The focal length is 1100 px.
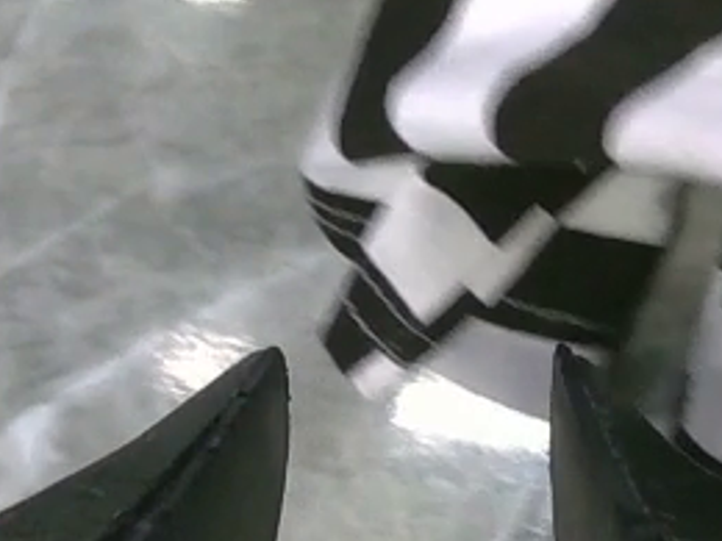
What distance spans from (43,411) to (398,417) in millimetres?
80

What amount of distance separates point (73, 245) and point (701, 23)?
5.82 inches

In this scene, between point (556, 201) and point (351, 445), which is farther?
point (351, 445)

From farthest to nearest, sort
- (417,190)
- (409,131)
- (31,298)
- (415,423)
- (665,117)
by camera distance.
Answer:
(31,298) > (415,423) > (417,190) > (409,131) > (665,117)

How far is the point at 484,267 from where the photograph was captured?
172 mm

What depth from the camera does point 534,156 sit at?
12.5 cm

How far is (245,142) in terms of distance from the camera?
0.695 ft

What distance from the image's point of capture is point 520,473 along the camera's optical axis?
0.665 ft

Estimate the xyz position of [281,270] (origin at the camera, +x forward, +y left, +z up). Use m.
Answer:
(0.213, 0.015, 0.000)

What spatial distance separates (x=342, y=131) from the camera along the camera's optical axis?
6.31 inches

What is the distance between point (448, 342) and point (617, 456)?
0.240 ft

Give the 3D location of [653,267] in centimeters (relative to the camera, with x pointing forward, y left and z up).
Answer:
(18.2, -5.0, 0.0)

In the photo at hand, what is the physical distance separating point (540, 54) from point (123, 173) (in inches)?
4.59

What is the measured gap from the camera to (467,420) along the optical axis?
204 mm

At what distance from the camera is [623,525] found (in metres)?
0.087

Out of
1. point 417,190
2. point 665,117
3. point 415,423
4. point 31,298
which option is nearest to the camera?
point 665,117

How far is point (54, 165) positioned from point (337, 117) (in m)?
0.088

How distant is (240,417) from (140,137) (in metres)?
0.112

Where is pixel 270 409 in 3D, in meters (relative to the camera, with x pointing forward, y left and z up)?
(0.139, 0.011, -0.017)

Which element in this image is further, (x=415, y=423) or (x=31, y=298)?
(x=31, y=298)

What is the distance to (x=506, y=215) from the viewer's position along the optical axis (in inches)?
6.73

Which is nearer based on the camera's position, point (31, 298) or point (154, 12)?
point (154, 12)

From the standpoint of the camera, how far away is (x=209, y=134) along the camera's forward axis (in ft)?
0.702
